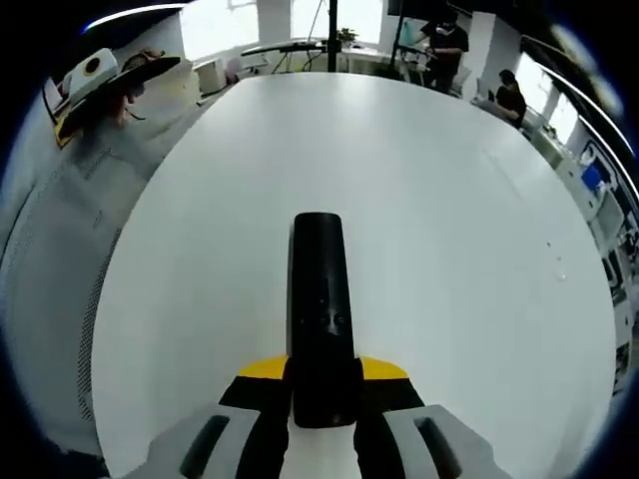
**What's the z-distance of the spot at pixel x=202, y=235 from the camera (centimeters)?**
16.9

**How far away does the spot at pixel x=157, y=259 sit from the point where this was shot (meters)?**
0.156

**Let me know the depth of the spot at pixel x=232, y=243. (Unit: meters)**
0.165

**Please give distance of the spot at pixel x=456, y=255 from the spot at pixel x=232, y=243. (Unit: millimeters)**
197

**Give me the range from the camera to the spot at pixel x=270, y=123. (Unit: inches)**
10.9

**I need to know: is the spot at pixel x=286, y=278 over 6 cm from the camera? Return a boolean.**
true

